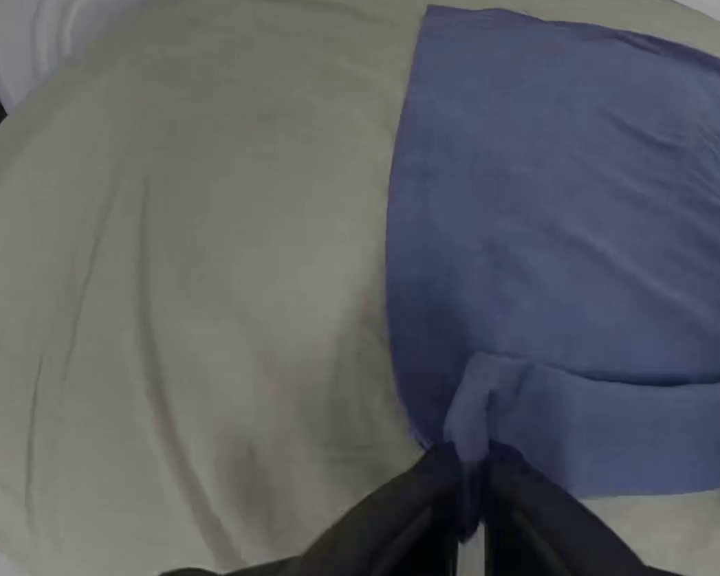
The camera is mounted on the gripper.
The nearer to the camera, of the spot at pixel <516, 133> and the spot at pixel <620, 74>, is the spot at pixel <516, 133>.
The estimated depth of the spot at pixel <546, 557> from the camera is 2 in.
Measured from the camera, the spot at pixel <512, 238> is 7 in away.
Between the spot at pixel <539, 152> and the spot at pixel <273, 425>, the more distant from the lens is the spot at pixel <539, 152>.
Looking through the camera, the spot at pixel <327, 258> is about 7 in away.
